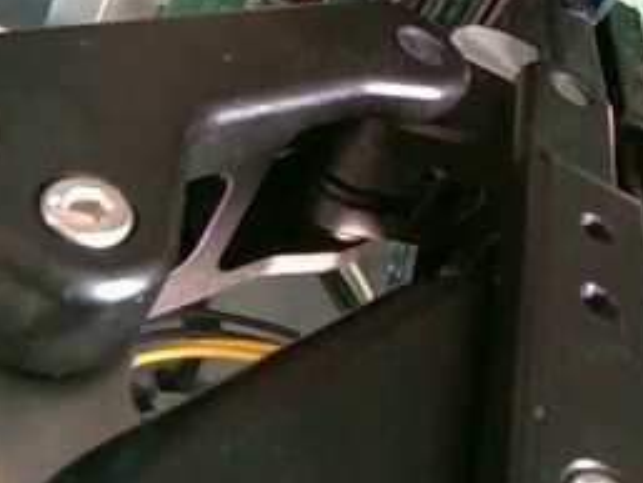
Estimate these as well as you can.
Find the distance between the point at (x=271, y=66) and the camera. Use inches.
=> 3.9
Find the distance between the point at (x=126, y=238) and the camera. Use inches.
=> 3.0
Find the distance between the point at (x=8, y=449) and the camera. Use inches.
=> 2.8
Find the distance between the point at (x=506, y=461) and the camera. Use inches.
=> 2.7
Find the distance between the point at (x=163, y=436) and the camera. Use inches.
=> 2.7
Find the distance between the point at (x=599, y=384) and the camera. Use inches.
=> 3.0
